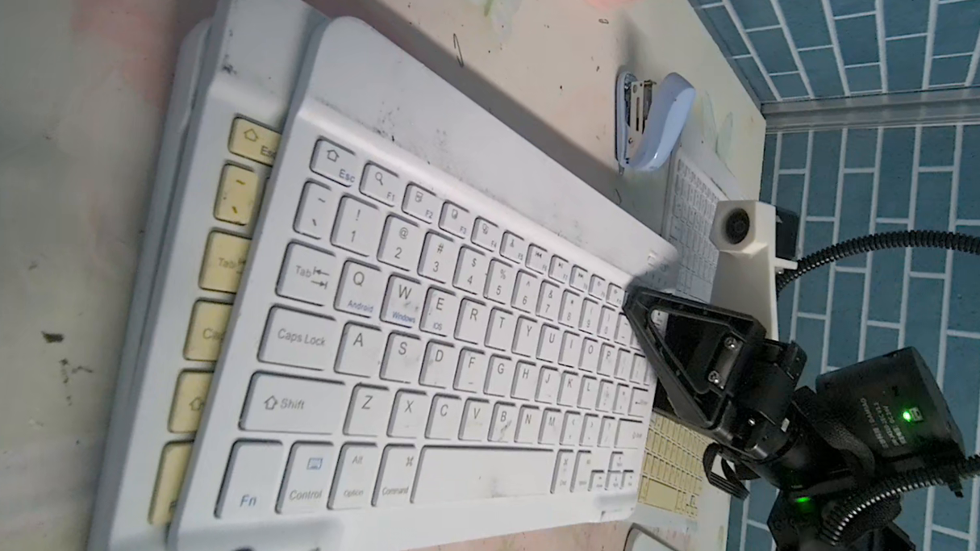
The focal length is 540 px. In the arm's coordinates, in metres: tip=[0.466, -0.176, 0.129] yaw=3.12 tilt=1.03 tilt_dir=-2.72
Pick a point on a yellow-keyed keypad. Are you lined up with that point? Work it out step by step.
Yellow-keyed keypad: at (226, 249)
Going straight down, the gripper lands at: (254, 429)
Offset right in the picture ≈ -0.004 m
Offset up in the picture ≈ 0.045 m
Picture right, in the arm's axes = (cos(yaw), sin(yaw)) = (cos(3.12), sin(3.12)) = (-1.000, 0.022)
Picture up, in the arm's axes = (-sin(yaw), cos(yaw)) = (-0.022, -1.000)
Move = offset right * picture right + offset up * picture up = -0.004 * (-1.000, 0.022) + 0.045 * (-0.022, -1.000) = (0.003, -0.045) m
Goal = tip + move = (0.466, -0.176) + (0.003, -0.045) = (0.469, -0.221) m
Distance to move = sqrt(0.003^2 + (-0.045)^2) = 0.045 m
Lined up (within 0.02 m)? 0.045 >= 0.02, so no
